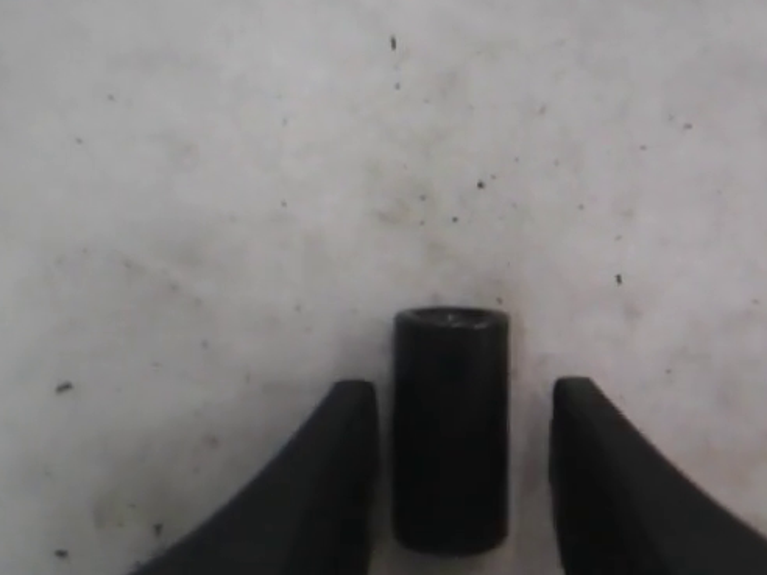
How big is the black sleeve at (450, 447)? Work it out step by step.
True size: about 3.6 cm
Edge pixels: (450, 307), (450, 555)
Size in pixels = 555 - 307 = 248 px
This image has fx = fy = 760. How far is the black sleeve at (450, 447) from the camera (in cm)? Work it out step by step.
Distance = focal length * true size / size in pixels = 760 * 3.6 / 248 = 11.0 cm
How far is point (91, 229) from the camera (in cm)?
11.6
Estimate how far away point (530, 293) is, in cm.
13.0
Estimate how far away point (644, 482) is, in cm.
8.5
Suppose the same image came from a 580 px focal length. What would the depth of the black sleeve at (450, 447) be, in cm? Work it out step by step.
Distance = focal length * true size / size in pixels = 580 * 3.6 / 248 = 8.4 cm
